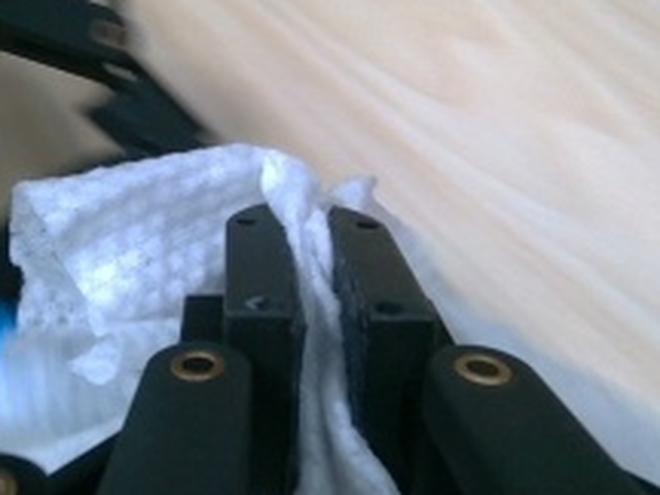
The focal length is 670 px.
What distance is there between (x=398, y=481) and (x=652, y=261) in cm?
9.3

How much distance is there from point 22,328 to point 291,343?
1.99 inches

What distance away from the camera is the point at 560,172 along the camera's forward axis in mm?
159

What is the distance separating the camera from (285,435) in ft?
0.253

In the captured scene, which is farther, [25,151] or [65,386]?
[25,151]

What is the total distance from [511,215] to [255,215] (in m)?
0.078

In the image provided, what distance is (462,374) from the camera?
70mm

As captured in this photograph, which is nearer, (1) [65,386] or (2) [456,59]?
(1) [65,386]

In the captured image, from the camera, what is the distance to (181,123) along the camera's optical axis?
5.16 inches

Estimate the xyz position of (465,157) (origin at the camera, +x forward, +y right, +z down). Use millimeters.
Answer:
(163, 32, -22)

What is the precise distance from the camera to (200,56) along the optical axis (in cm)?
18.4

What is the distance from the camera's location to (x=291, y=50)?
0.597 ft

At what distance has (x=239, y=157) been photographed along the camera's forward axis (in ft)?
0.349

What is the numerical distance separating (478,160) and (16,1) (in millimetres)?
107

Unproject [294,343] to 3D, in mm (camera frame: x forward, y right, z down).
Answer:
(74, -4, 11)

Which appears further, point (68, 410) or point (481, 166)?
point (481, 166)

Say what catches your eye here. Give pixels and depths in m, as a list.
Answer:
- crinkled white sheet (123,249): 0.100 m

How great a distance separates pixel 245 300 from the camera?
0.245 feet
